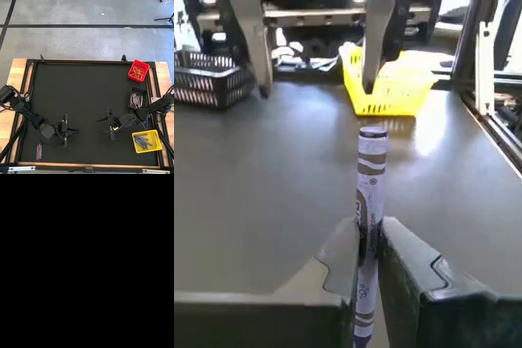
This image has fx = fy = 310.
the spot at x=336, y=101 distance to camera: 49.1 cm
the blue crayon seen at x=370, y=184 distance to camera: 9.3 cm
the spot at x=232, y=50 distance to camera: 22.6 cm
the spot at x=193, y=122 distance to camera: 39.9 cm
the spot at x=492, y=44 distance to camera: 49.1 cm
